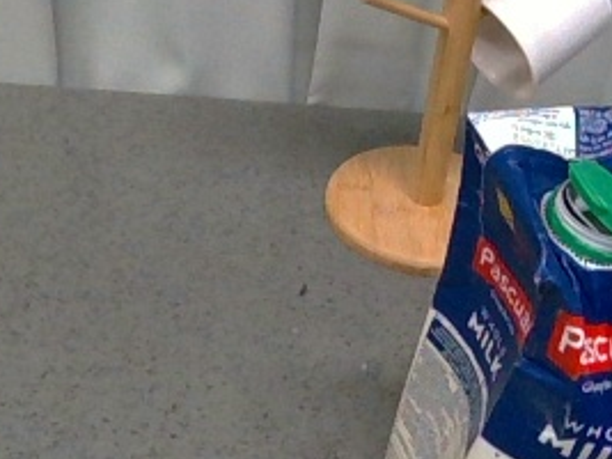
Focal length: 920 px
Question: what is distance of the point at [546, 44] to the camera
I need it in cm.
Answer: I'd estimate 51.8cm.

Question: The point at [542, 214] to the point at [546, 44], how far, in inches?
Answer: About 9.9in, straight-line.

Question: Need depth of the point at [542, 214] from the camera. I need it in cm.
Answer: I'd say 29.4cm.

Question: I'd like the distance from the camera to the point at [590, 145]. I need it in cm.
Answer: Approximately 30.4cm.

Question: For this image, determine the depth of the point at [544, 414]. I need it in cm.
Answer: Roughly 29.6cm from the viewpoint.

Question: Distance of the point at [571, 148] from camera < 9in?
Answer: no

